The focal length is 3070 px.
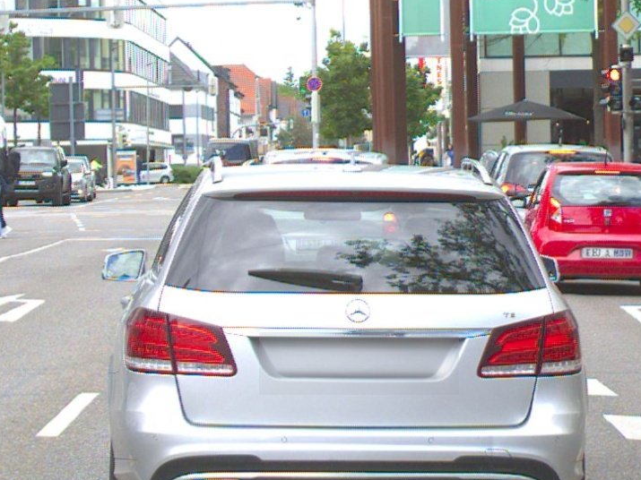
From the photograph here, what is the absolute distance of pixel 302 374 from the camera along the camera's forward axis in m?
10.7

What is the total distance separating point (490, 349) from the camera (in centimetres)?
1082

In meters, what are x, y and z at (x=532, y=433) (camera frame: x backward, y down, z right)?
(-10.90, 0.68, 0.75)

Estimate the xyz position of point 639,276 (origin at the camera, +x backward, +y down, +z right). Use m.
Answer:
(-33.23, 0.39, 3.45)

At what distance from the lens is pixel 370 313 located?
10843 mm

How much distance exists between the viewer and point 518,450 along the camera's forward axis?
35.4ft

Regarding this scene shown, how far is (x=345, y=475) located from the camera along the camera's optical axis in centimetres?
1077

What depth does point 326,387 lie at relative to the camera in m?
10.9

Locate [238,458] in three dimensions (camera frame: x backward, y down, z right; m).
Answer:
(-10.75, 0.76, -0.28)

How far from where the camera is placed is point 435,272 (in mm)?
10919

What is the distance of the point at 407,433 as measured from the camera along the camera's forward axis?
10.8m

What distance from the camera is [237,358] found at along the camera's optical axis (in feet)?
35.8
